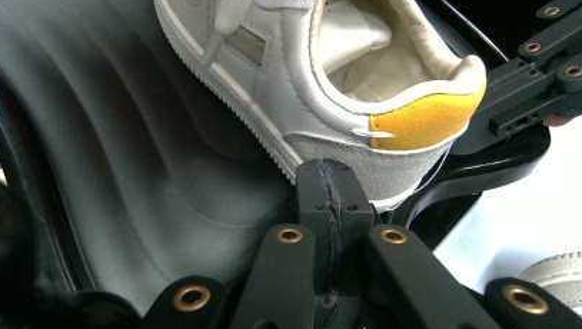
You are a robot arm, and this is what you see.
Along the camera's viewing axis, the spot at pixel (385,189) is 112 millimeters out.
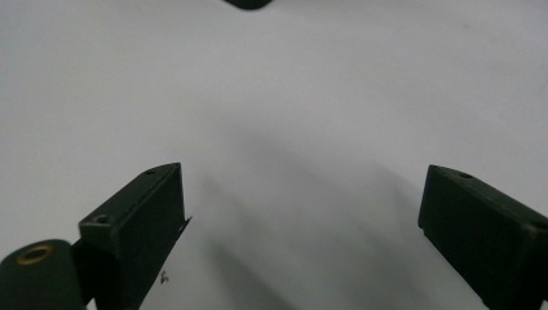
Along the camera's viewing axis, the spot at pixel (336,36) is 171 millimeters out.
